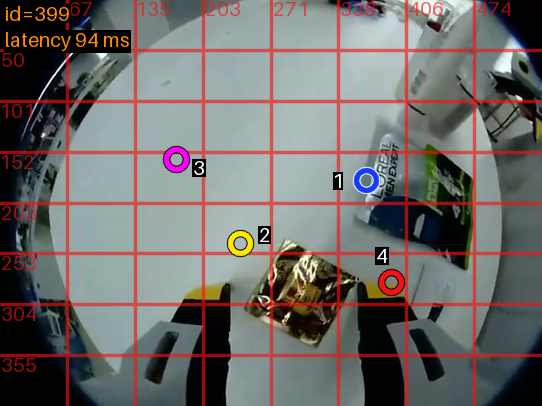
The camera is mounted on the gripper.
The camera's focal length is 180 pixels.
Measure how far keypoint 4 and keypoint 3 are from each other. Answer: 22.6 centimeters.
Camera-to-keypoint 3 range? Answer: 14.9 centimeters.
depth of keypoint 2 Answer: 12.9 centimeters.
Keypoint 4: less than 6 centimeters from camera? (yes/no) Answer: No.
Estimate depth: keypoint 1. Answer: 13.9 centimeters.
